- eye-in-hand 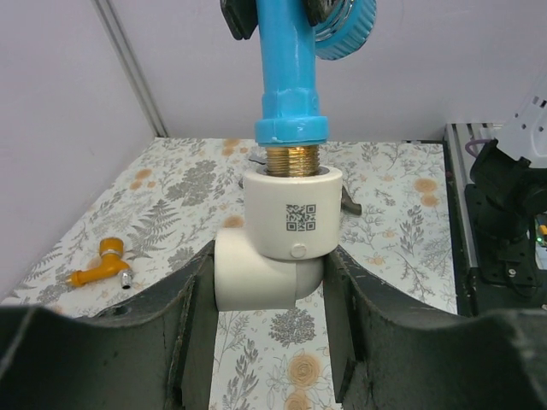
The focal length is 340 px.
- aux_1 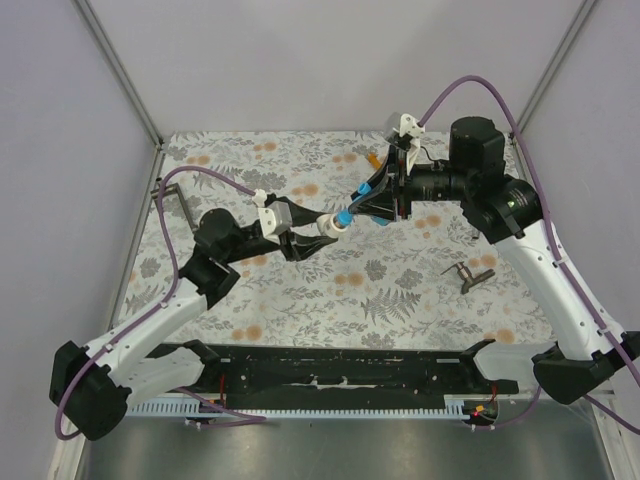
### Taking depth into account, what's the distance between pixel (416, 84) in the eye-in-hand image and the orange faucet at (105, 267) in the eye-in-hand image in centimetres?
68.4

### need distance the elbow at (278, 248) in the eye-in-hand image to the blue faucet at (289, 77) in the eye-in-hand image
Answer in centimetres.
5.9

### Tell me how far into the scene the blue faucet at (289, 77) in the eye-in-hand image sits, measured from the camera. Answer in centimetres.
11.2

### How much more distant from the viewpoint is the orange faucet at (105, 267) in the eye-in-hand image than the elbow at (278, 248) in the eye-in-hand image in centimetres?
43.3

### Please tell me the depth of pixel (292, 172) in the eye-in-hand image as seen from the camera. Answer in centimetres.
11.9

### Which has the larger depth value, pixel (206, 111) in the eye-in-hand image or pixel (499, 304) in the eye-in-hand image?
pixel (206, 111) in the eye-in-hand image

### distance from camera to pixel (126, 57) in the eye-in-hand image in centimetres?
78.5

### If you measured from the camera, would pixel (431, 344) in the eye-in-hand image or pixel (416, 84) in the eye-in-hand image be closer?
pixel (431, 344) in the eye-in-hand image

